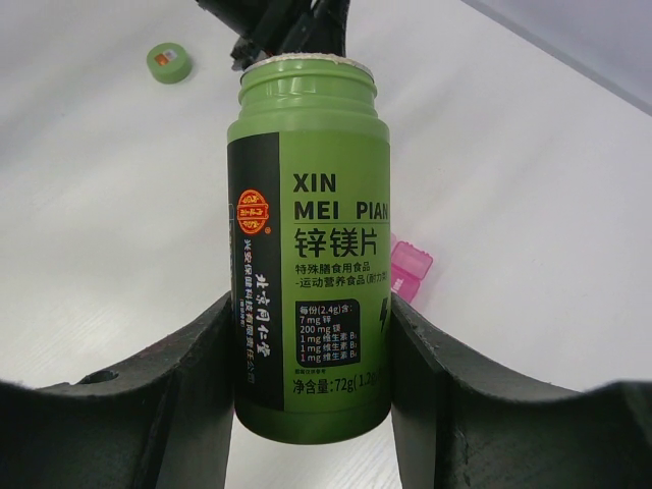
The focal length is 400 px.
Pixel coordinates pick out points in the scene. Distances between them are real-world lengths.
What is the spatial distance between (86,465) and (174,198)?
16.38 inches

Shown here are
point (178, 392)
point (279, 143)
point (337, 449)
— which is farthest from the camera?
point (337, 449)

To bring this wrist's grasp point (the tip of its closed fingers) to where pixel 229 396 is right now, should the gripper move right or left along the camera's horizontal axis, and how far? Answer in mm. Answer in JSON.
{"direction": "left", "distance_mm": 24}

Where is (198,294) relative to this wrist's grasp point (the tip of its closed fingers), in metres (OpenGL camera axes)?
(-0.125, -0.027, -0.251)

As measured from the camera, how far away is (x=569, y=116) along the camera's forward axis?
477mm

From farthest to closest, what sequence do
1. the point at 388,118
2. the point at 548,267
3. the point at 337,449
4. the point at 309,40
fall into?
the point at 388,118 > the point at 548,267 > the point at 337,449 > the point at 309,40

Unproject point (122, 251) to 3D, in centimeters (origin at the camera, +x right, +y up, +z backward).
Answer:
(-21.3, -0.3, -41.6)

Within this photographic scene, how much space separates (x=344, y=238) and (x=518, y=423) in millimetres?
63

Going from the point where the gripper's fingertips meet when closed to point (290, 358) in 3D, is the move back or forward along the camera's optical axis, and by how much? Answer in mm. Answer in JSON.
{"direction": "back", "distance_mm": 46}

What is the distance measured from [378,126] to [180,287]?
34.3 centimetres

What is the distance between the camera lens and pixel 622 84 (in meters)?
0.503

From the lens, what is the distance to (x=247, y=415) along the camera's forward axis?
0.364 feet

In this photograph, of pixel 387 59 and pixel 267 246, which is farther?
pixel 387 59

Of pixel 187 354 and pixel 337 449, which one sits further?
pixel 337 449

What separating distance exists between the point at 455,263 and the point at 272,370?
34.2 centimetres

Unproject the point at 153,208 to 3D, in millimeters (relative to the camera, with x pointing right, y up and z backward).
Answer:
(-188, 43, -433)

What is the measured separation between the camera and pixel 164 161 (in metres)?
0.454

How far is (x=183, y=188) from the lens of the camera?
0.442 metres

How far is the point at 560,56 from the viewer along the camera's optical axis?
533 mm

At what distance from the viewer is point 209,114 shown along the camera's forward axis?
1.563ft

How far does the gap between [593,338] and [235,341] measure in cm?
39.9

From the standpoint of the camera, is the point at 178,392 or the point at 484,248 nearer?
the point at 178,392

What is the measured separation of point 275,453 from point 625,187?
0.465 metres

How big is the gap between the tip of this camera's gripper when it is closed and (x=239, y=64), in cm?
22.7

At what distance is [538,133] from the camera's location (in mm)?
468

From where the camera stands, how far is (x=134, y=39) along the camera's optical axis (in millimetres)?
519

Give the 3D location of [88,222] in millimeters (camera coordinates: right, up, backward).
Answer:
(-257, 27, -427)
